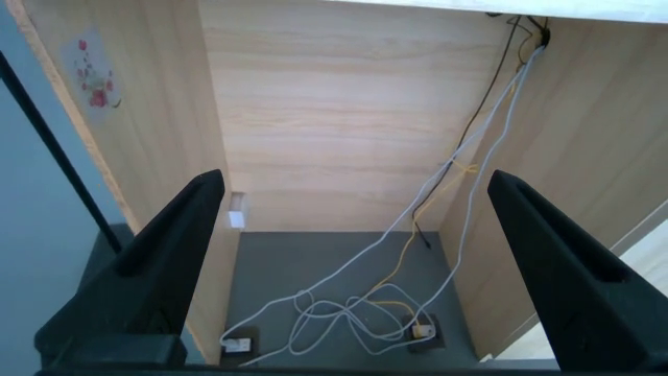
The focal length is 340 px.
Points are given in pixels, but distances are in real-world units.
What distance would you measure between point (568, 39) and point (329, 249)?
0.826 meters

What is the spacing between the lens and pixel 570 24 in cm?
69.8

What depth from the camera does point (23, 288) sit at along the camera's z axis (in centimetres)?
96.6

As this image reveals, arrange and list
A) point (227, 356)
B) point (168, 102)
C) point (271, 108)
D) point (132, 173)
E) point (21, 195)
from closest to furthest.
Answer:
1. point (132, 173)
2. point (168, 102)
3. point (271, 108)
4. point (227, 356)
5. point (21, 195)

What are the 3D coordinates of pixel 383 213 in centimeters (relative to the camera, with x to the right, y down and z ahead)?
(17.2, 4.3, 117.2)

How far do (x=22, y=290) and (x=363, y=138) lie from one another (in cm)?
99.7

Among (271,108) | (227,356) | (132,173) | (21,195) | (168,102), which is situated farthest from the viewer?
(21,195)

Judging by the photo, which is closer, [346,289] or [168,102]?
[168,102]

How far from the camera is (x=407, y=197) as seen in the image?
3.687 feet

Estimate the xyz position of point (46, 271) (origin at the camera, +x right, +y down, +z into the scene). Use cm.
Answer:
(-78.5, 19.0, 98.8)

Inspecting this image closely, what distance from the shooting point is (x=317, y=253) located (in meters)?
1.159

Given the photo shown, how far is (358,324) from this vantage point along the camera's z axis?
1.036 metres

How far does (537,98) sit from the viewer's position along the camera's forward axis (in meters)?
0.767

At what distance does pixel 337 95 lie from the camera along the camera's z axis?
847 mm

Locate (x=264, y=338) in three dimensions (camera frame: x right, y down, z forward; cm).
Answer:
(-18.6, 38.4, 99.5)

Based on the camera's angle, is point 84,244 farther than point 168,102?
Yes

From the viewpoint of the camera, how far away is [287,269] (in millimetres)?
1115

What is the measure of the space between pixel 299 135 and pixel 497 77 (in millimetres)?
500

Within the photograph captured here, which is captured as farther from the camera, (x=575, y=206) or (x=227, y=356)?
(x=227, y=356)

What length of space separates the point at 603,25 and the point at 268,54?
24.92 inches

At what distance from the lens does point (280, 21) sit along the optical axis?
2.358 ft

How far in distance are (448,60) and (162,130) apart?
626mm

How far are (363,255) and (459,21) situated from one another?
0.720 meters
